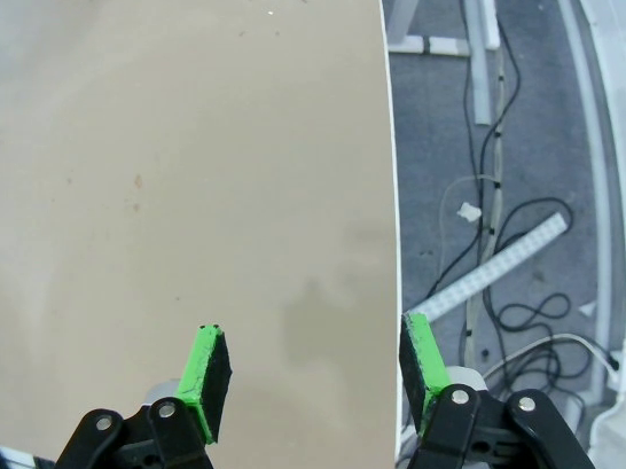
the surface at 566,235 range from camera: 118.4 centimeters
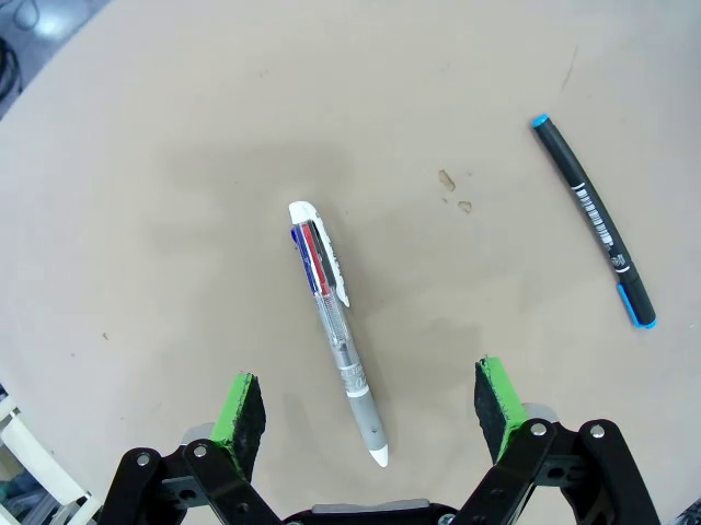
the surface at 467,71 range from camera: 15.2 centimeters
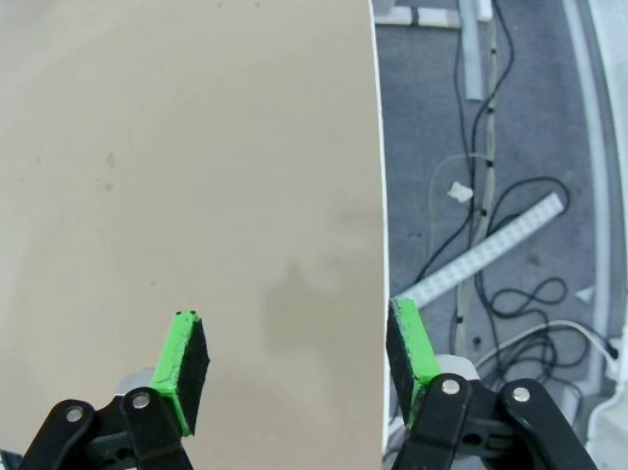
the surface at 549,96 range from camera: 121.6 centimeters
